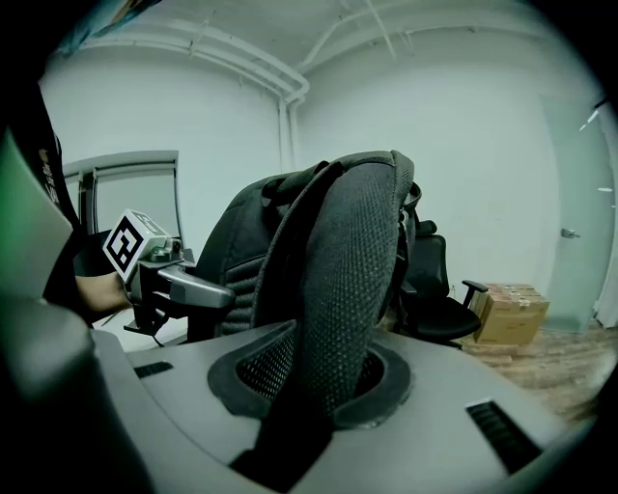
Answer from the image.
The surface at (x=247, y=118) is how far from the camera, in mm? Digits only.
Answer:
1367
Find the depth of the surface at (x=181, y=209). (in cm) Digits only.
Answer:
102
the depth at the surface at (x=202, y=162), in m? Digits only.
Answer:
1.11
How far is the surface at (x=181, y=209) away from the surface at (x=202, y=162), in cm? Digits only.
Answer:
50
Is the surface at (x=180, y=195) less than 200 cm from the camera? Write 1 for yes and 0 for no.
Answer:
1
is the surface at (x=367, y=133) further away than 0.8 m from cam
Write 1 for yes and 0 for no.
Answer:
1
